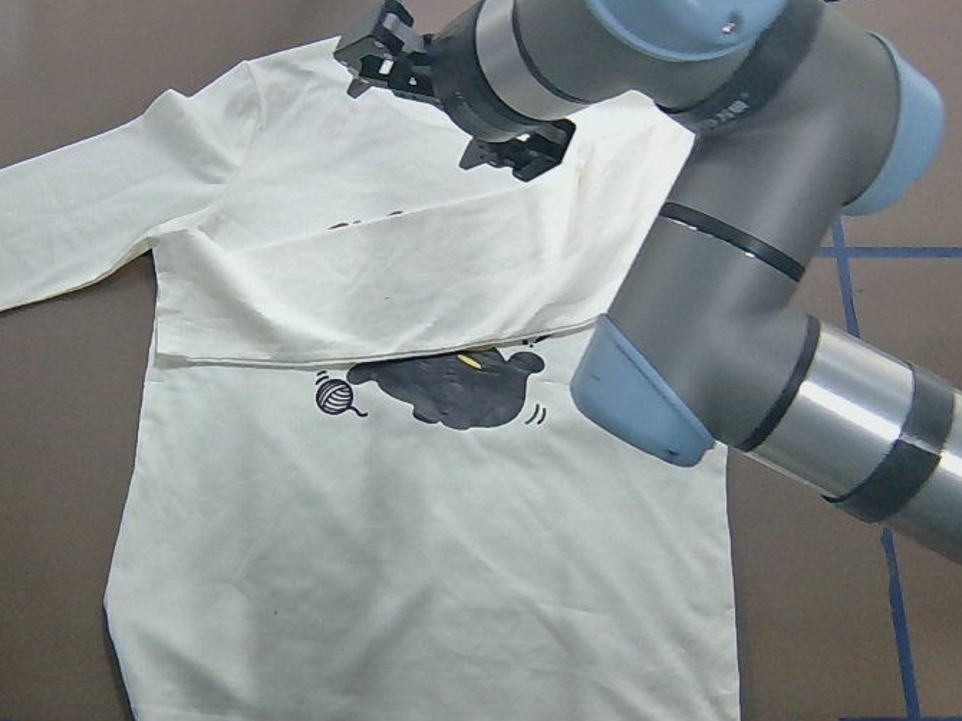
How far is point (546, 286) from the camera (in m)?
0.876
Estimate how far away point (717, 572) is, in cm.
79.1
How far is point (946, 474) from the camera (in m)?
0.455
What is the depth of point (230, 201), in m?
0.903
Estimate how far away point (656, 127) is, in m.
0.936
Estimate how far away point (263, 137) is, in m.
0.935
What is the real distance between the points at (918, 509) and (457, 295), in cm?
48.0
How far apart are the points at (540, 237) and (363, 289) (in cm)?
16.5
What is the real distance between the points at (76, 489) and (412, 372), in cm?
29.2
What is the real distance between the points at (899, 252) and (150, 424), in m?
0.675
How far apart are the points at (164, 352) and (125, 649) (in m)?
0.247
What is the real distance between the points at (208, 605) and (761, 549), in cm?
44.2
